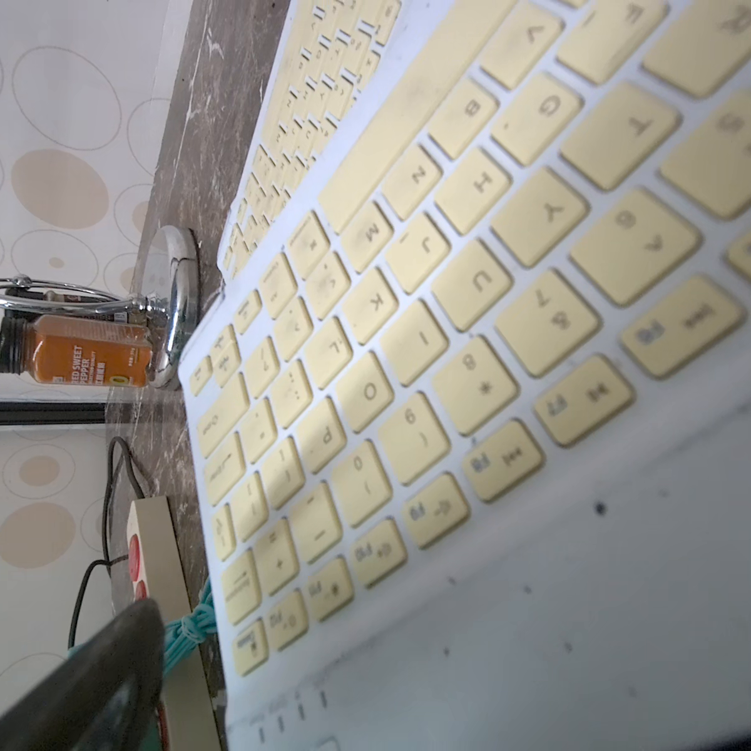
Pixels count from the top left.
Input: Which way should the camera turn, left or right, for the white keyboard at [616, 201] to leave the frame before whatever is at the centre of the current view does?
[A] right
[B] left
Output: [B]
Input: Scanning this photo from bottom to top, which of the orange spice bottle at [57, 348] or the beige power strip do you reach last?
[A] the beige power strip
[B] the orange spice bottle
Output: [B]
Input: Taking min over x of the image's centre point and the beige power strip, which would be picked, the centre or the object?
[A] the centre
[B] the object
Output: [B]
